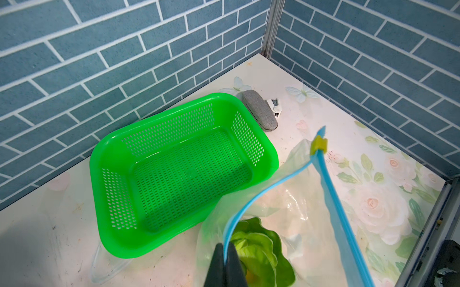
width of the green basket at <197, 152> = 25.7 centimeters
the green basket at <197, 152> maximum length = 37.0 centimeters
